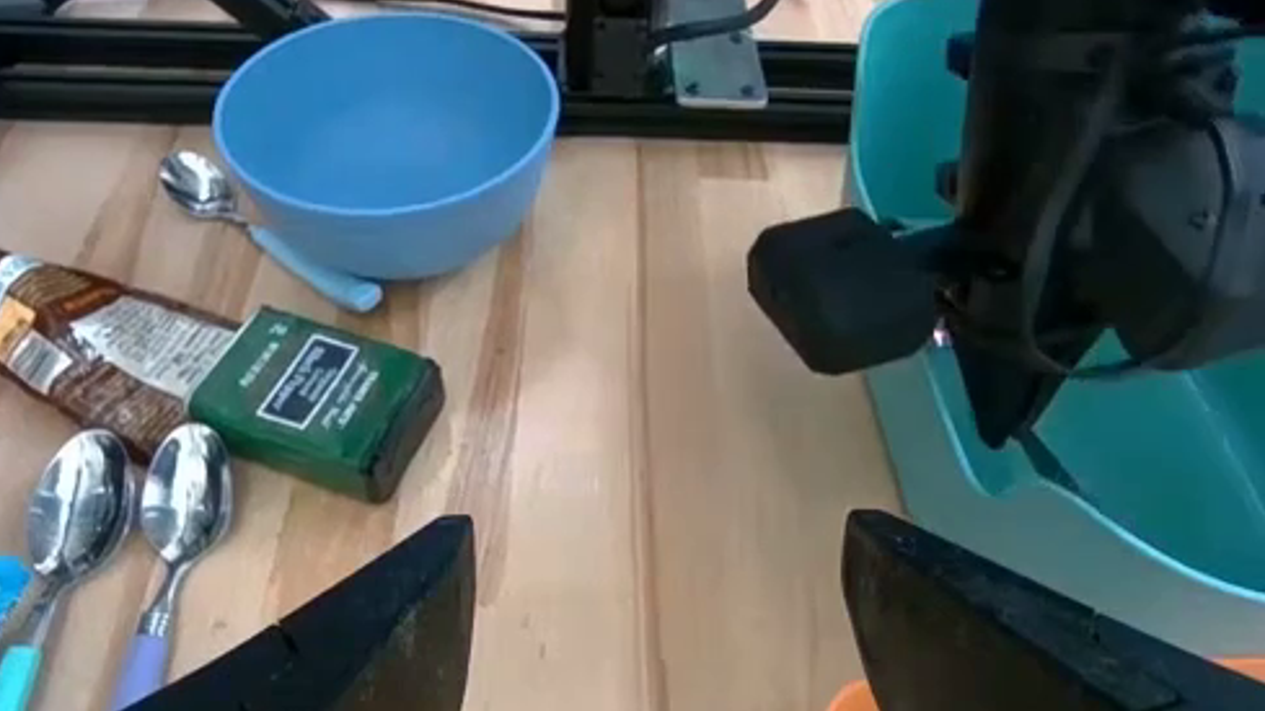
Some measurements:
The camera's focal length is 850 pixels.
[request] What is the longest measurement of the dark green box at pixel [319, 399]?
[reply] 8.7cm.
